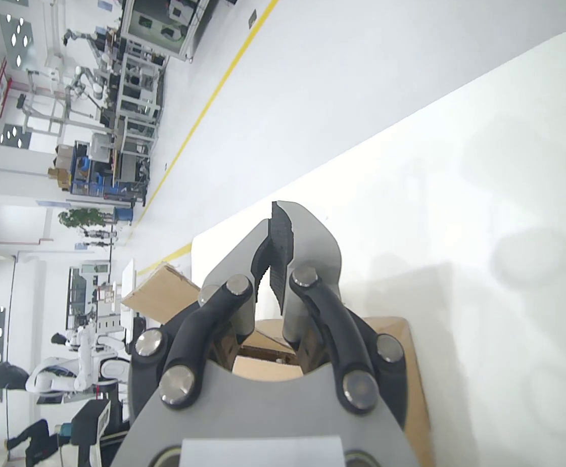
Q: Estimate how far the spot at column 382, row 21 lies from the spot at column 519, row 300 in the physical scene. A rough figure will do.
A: ~1214 mm
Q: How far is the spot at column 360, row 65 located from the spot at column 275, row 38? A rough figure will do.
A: ~853 mm
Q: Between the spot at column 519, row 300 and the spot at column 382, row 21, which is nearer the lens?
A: the spot at column 519, row 300
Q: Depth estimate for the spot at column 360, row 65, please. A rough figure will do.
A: ~1023 mm
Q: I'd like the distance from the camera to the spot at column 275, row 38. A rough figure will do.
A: ~1521 mm
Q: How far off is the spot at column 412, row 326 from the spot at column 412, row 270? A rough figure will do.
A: ~62 mm
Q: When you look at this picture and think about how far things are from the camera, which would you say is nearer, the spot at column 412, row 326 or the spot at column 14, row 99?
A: the spot at column 412, row 326
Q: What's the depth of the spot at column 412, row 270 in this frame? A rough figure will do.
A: ~273 mm
